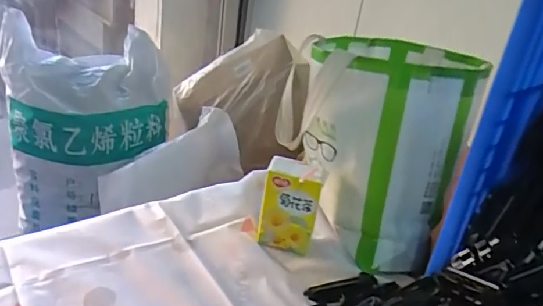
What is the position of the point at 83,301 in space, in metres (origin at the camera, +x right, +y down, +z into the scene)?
(-0.187, 0.148, 0.464)

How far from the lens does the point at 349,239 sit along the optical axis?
571 mm

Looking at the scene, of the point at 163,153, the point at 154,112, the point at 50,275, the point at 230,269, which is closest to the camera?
the point at 50,275

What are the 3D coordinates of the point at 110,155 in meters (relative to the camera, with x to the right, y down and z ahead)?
(-0.340, 0.004, 0.982)

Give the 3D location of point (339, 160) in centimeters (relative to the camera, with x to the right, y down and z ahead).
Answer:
(8.1, 0.9, 55.6)

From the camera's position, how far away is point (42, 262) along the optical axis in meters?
0.50

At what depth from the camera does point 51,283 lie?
478 millimetres

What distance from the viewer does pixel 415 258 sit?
1.822 feet

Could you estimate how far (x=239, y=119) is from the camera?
1.12 metres

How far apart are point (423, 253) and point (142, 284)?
32.4cm

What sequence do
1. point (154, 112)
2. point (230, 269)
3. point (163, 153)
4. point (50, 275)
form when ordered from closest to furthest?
point (50, 275) → point (230, 269) → point (163, 153) → point (154, 112)

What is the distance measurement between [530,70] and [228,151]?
65.0 centimetres

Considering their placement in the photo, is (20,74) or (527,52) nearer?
(527,52)

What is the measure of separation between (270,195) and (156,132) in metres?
0.58

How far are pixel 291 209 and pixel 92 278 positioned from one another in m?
0.23

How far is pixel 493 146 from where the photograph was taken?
427 mm

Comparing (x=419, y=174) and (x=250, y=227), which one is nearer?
(x=419, y=174)

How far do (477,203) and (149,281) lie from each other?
0.35 meters

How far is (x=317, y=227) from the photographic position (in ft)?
2.02

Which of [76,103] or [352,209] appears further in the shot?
[76,103]

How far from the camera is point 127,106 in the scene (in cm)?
99.4

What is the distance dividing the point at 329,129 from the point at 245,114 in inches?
22.12

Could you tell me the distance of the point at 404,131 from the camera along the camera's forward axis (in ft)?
1.67
